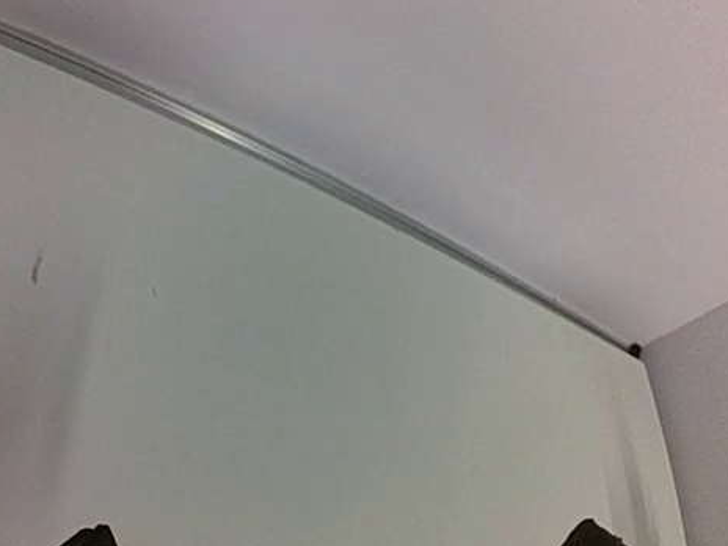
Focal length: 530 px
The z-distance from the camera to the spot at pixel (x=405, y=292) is 53 cm.
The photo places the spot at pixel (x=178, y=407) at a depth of 32 cm.
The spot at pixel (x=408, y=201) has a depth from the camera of 61 cm.
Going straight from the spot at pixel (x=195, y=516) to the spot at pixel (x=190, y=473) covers 3 cm.
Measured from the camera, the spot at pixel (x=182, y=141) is 44 cm away.
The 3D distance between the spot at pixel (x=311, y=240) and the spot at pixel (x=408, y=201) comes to 18 cm.
